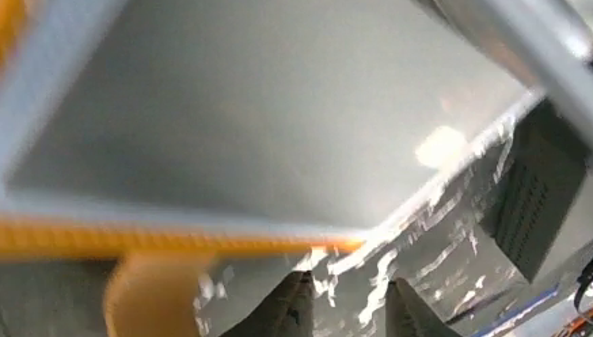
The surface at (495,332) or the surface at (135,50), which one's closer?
The surface at (135,50).

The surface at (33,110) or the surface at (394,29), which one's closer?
The surface at (33,110).

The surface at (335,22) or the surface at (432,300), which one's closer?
The surface at (335,22).

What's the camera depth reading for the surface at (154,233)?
About 10.6cm.

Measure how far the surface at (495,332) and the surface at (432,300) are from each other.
About 23.2cm.

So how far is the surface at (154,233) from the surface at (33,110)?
About 3.9cm.

